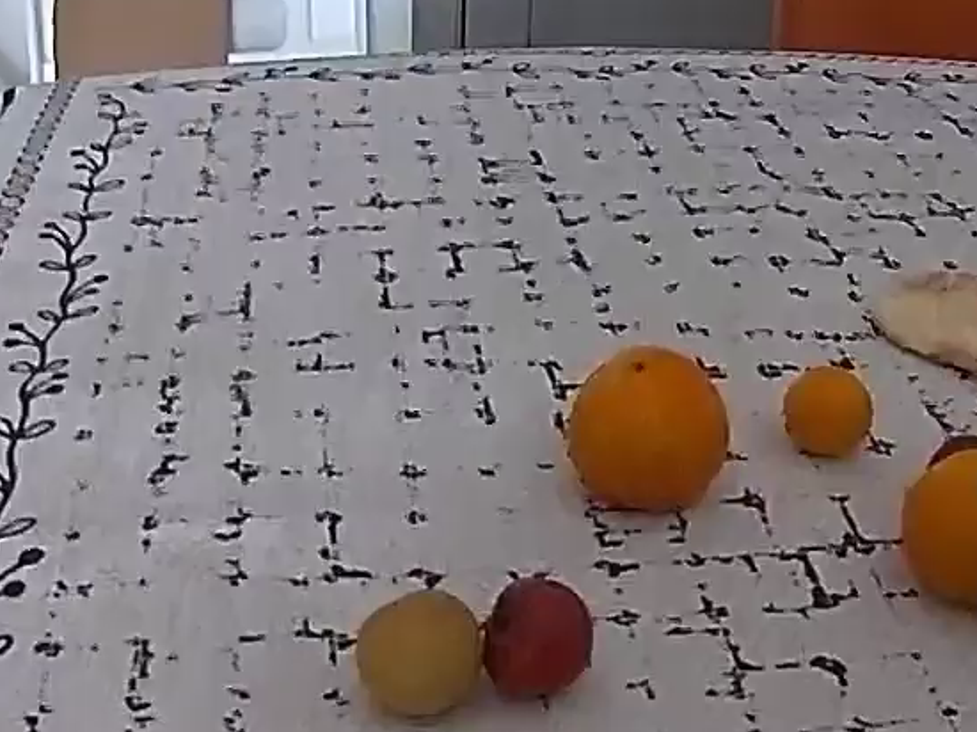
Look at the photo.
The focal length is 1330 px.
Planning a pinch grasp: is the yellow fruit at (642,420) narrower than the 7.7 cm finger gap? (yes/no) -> yes
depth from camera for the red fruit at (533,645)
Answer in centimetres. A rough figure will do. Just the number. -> 28
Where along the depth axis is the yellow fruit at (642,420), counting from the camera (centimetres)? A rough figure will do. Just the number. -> 33
